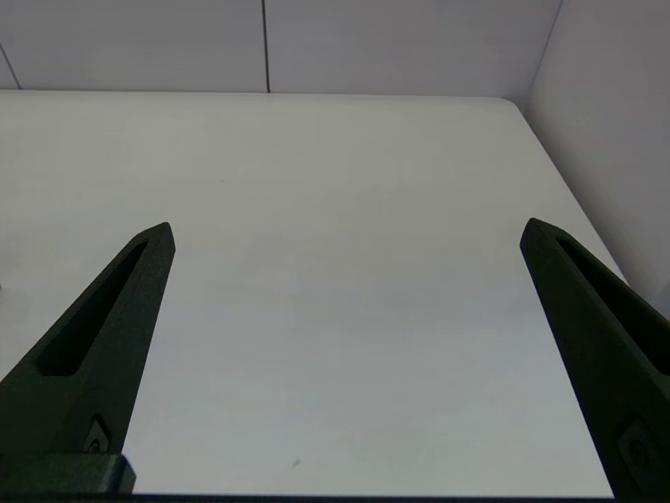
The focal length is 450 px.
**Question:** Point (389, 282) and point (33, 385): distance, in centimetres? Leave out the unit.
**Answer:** 36.2

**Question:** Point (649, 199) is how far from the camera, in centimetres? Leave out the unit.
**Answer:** 40.6

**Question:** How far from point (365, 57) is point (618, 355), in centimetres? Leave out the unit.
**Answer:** 61.9

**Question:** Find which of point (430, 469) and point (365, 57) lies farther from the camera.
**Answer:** point (365, 57)

